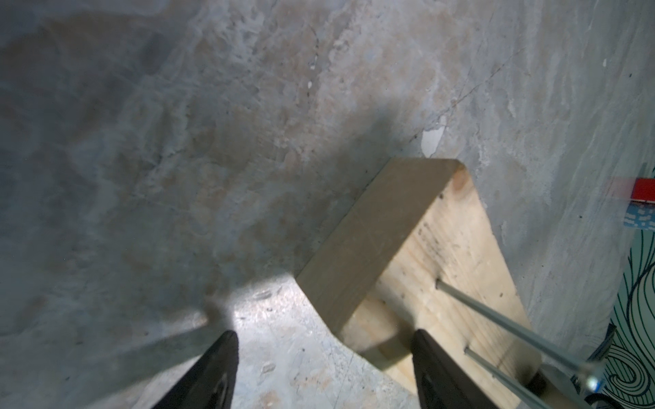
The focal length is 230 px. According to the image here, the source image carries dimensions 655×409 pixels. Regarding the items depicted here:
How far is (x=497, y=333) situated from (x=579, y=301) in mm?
348

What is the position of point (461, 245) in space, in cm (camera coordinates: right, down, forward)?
(5.8, 1.4, 9.6)

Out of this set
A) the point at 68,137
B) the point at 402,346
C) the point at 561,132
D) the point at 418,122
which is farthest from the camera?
the point at 561,132

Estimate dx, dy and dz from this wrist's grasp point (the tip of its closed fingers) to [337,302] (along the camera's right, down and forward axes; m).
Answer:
(0.005, -0.018, -0.010)

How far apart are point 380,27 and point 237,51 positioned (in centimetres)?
6.5

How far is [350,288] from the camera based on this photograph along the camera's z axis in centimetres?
8.5

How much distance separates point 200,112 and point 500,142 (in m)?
0.188

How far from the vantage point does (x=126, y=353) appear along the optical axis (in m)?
0.083

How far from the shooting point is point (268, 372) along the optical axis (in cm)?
11.2

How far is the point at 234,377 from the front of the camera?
0.306ft

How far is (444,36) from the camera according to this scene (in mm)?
120

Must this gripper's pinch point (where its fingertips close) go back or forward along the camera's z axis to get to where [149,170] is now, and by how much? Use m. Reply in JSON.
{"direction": "back", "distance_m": 0.020}

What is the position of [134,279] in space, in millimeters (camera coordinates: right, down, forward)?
(-66, 23, 80)

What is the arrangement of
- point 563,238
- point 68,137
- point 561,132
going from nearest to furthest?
point 68,137, point 561,132, point 563,238

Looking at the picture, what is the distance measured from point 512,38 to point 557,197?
16.5cm

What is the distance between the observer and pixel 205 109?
3.11 inches

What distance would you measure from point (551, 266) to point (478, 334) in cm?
22.2

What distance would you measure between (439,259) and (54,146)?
0.131 m

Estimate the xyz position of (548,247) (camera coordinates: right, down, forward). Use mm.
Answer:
(237, 38, 241)

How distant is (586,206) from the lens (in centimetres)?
26.6

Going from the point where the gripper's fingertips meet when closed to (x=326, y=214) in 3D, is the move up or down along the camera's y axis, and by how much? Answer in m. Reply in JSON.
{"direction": "up", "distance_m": 0.048}

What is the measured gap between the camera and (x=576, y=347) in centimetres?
37.7

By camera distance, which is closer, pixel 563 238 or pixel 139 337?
pixel 139 337

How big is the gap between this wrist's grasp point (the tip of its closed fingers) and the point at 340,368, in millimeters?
55

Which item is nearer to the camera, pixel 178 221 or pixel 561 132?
pixel 178 221

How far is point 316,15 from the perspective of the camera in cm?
8.9

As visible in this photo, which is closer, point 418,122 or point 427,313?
point 427,313
